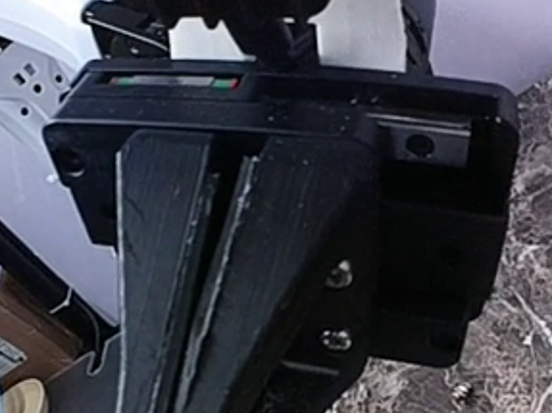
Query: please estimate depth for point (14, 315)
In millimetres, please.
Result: 775
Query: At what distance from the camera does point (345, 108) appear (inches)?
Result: 5.0
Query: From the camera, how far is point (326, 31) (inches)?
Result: 5.3
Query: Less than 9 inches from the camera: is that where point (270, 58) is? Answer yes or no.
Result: yes
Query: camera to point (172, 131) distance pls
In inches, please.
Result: 4.9
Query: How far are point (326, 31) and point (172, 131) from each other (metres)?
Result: 0.039
